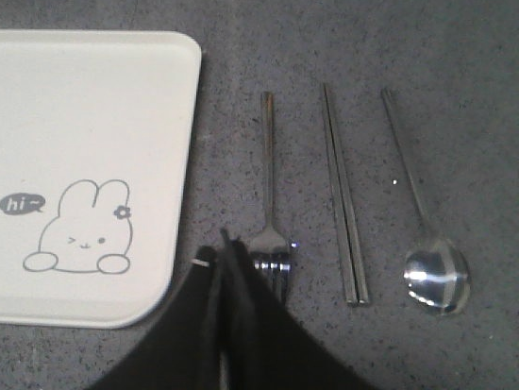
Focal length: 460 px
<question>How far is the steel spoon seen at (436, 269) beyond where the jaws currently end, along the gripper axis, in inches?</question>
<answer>5.5 in forward.</answer>
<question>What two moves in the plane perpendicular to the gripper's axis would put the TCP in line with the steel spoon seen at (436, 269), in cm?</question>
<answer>Go 12.8 cm to the right and 9.2 cm down.</answer>
